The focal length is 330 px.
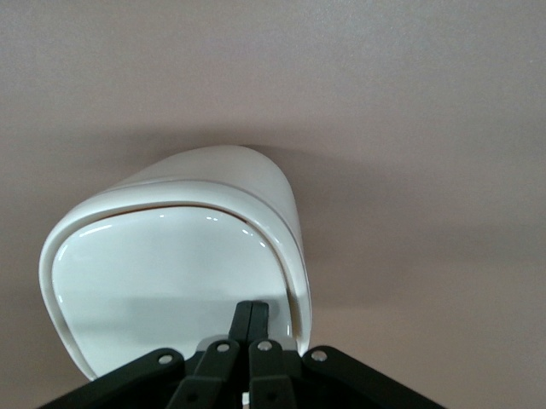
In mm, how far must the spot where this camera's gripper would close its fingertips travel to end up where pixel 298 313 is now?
20

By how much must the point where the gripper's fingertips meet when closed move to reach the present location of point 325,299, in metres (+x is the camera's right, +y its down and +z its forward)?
(0.055, 0.035, 0.153)

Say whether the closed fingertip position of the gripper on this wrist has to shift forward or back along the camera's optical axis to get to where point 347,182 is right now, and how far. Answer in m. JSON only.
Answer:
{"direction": "forward", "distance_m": 0.111}

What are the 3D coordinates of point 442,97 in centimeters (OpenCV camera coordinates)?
(12.2, -7.9, 24.0)

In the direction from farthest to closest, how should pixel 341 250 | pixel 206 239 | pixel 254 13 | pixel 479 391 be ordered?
1. pixel 479 391
2. pixel 341 250
3. pixel 254 13
4. pixel 206 239

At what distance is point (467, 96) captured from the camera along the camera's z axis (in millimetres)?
239

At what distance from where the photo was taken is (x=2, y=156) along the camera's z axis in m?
0.270

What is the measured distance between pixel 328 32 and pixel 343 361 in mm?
212

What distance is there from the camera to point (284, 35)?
23.0 centimetres

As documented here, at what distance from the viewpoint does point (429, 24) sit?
22.3 centimetres

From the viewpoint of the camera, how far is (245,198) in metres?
0.138

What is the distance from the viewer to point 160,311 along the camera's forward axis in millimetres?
152

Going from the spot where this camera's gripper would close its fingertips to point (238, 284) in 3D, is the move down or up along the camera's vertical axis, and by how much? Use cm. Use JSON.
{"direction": "up", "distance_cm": 1.9}

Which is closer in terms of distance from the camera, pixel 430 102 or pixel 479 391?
pixel 430 102

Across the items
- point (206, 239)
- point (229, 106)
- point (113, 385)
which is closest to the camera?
point (113, 385)

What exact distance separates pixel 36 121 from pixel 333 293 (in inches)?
11.38

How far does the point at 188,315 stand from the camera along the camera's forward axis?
0.152m

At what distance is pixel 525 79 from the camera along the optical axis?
0.765ft

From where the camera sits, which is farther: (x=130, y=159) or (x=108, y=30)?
(x=130, y=159)

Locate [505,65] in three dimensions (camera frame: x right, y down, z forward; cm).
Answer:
(16.2, -9.9, 23.0)

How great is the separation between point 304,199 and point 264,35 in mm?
127

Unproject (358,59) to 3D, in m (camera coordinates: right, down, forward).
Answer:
(0.058, -0.104, 0.233)

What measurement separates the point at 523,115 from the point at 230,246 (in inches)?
9.57

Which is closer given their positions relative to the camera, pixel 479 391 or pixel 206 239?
pixel 206 239

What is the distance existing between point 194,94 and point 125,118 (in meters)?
0.059

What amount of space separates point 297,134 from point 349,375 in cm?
19.0

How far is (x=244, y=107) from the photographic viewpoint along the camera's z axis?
24.9 centimetres
